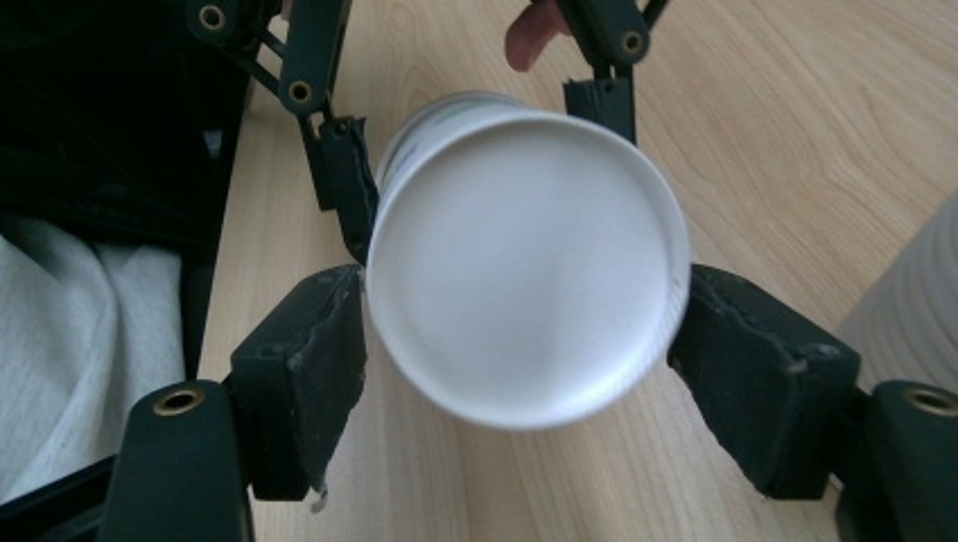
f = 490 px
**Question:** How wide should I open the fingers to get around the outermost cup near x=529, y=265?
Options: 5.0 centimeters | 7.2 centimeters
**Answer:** 5.0 centimeters

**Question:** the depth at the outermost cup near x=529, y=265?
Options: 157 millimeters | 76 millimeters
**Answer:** 76 millimeters

